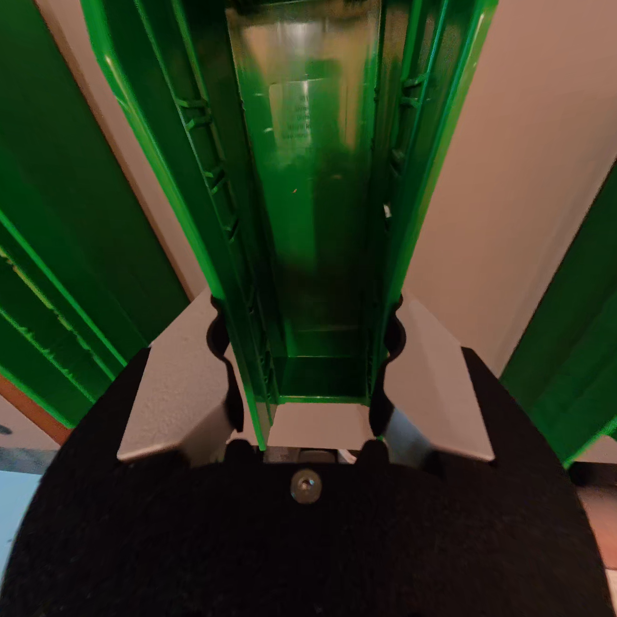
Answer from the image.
Any idea how far the spot at pixel x=288, y=570 is from the spot at pixel x=366, y=381? (Unit: metres)
Roughly 0.180 metres.
Is it the case that the spot at pixel x=230, y=161 lies farther from the camera than the spot at pixel x=366, y=416? Yes or no?
No.
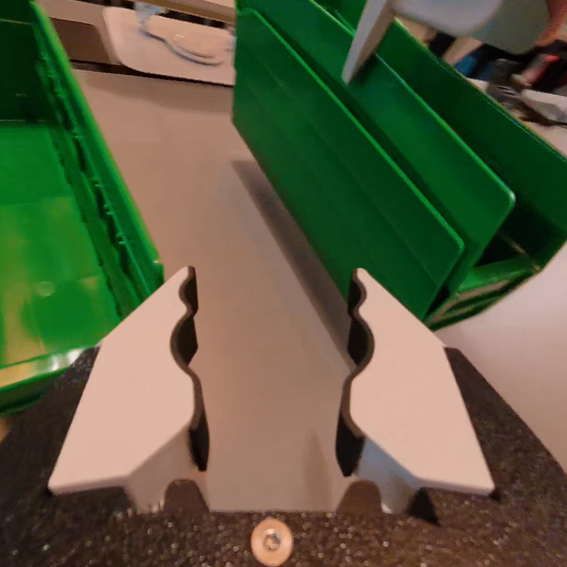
Any idea how far the spot at pixel x=556, y=14 is from the spot at pixel x=383, y=487? (Unit: metres)
Roughly 0.255 metres.
Is it the case that the spot at pixel x=409, y=486 lies farther from the camera than the spot at pixel x=556, y=14? Yes or no?
No.
